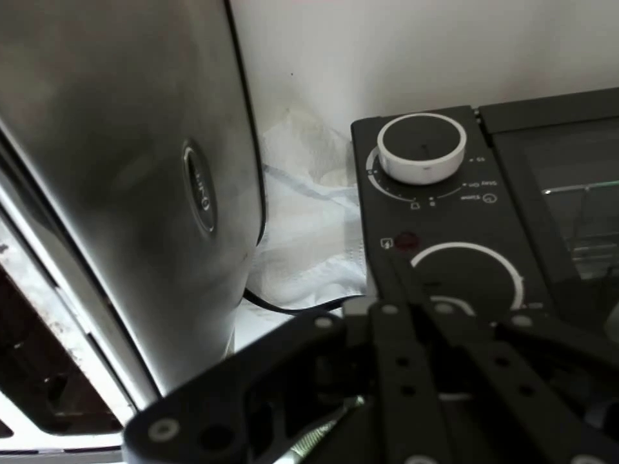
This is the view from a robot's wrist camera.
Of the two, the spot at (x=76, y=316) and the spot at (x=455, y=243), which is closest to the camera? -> spot at (x=76, y=316)
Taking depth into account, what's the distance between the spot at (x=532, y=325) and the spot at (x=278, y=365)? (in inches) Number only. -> 2.5
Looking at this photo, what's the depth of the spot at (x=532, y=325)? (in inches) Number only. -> 4.6
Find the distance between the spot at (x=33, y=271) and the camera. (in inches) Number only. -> 5.3
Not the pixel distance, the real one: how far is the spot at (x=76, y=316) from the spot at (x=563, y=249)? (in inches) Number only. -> 7.4
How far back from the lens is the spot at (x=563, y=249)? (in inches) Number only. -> 7.9
